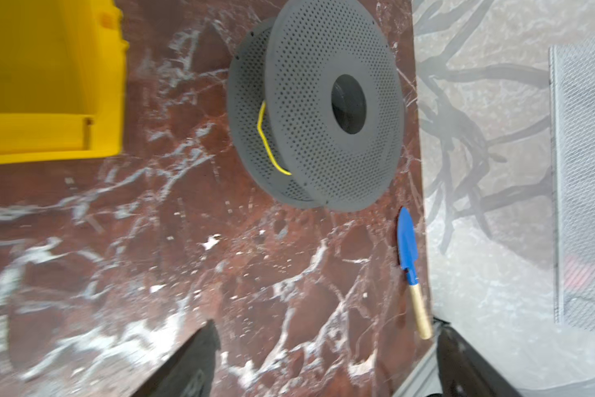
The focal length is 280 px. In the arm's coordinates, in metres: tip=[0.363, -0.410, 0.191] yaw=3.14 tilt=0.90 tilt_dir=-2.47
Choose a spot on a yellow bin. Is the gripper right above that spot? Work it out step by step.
Yellow bin: pixel (29, 48)
Where the gripper would land: (165, 263)
Offset right in the image ≈ -0.077 m
Offset up in the image ≈ 0.133 m
Image right, in the arm's axes = (cos(yaw), sin(yaw)) = (cos(3.14), sin(3.14)) = (-1.000, 0.002)
Image up, in the arm's axes = (-sin(yaw), cos(yaw)) = (-0.002, -1.000)
Move = offset right · image right + offset up · image up = -0.077 · (-1.000, 0.002) + 0.133 · (-0.002, -1.000) = (0.077, -0.133) m
New position = tip + move = (0.363, -0.410) + (0.077, -0.133) = (0.440, -0.543) m
Distance to move = √(0.077² + (-0.133)²) = 0.154 m
Lined up (within 0.02 m)? 0.154 ≥ 0.02, so no
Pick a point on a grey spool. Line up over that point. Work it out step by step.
Grey spool: pixel (331, 74)
Where the gripper would land: (165, 263)
Offset right in the image ≈ 0.116 m
Offset up in the image ≈ 0.155 m
Image right, in the arm's axes = (cos(yaw), sin(yaw)) = (cos(3.14), sin(3.14)) = (-1.000, 0.002)
Image up, in the arm's axes = (-sin(yaw), cos(yaw)) = (-0.002, -1.000)
Move = offset right · image right + offset up · image up = 0.116 · (-1.000, 0.002) + 0.155 · (-0.002, -1.000) = (-0.116, -0.155) m
New position = tip + move = (0.363, -0.410) + (-0.116, -0.155) = (0.247, -0.565) m
Distance to move = √((-0.116)² + (-0.155)²) = 0.194 m
Lined up already (within 0.02 m)? 0.194 ≥ 0.02, so no
